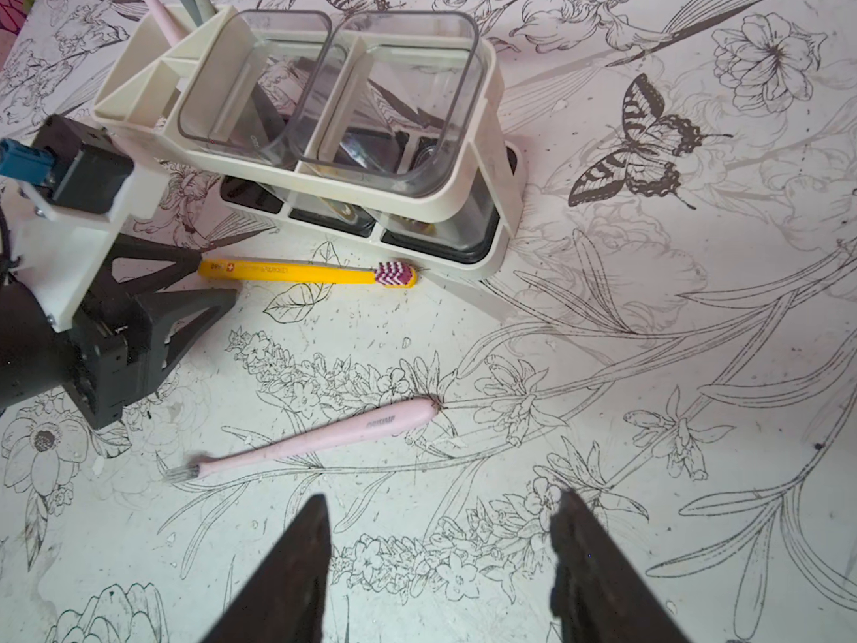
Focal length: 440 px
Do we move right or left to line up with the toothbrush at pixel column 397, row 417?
Left.
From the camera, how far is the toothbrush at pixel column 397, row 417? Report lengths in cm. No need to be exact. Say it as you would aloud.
Twenty-five centimetres.
